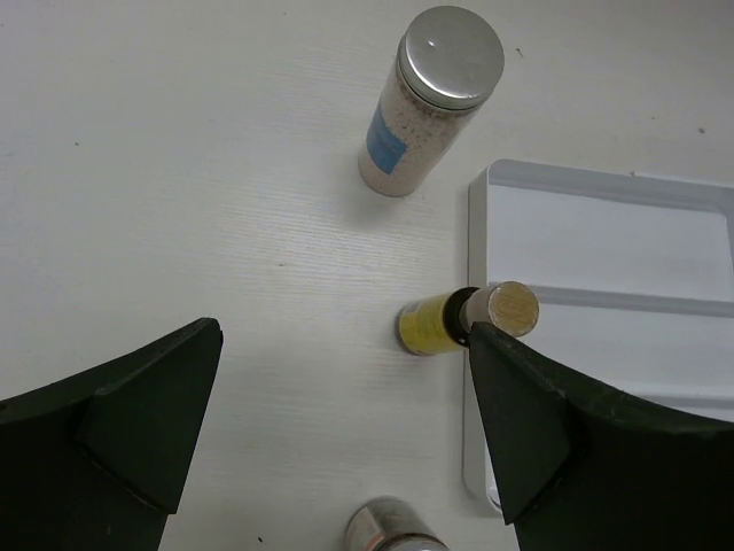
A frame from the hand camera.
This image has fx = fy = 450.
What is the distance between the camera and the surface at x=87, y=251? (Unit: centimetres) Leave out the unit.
33.4
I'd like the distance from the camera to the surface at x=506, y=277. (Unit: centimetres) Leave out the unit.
38.3
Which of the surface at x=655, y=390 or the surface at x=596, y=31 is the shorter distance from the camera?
surface at x=655, y=390
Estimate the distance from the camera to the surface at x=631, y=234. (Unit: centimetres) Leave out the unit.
41.1
